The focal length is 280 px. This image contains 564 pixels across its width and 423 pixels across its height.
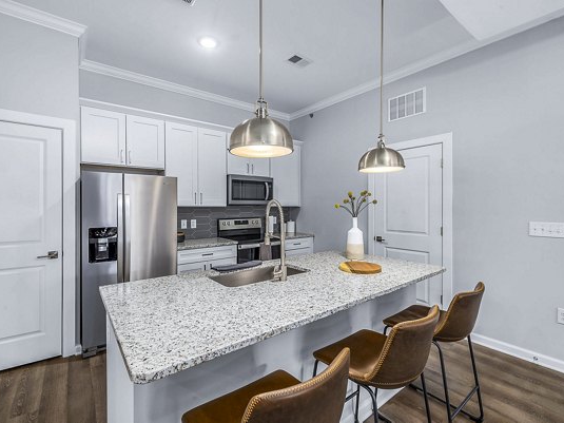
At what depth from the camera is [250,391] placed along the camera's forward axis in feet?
3.58

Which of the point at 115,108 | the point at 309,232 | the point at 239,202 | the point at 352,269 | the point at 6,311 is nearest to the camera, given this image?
the point at 352,269

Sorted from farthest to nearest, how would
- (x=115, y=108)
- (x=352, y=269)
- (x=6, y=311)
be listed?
(x=115, y=108)
(x=6, y=311)
(x=352, y=269)

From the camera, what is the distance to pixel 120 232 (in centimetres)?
264

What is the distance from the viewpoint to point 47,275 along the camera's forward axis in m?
2.44

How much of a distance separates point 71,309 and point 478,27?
415 centimetres

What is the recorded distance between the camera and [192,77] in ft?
11.3

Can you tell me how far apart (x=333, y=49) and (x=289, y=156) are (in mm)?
1912

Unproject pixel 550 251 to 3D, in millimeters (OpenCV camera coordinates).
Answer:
(2230, 332, 2394)

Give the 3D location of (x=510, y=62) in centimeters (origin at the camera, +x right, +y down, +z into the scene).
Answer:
(207, -135, 260)

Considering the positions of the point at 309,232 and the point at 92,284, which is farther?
the point at 309,232

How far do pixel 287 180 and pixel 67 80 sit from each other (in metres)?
2.96

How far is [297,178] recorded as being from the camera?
4.74 m

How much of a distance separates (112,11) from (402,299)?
127 inches

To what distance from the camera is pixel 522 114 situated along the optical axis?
2.54 m

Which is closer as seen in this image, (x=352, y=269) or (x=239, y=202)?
(x=352, y=269)

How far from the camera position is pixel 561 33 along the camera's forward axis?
91.8 inches

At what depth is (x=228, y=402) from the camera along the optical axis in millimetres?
1043

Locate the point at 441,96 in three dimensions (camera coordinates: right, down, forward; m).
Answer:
(1.70, -1.23, 3.06)

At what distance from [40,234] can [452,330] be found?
3.19m

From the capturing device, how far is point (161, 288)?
5.02 feet

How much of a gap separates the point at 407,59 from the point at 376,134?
2.85 ft

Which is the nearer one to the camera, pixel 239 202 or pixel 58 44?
pixel 58 44
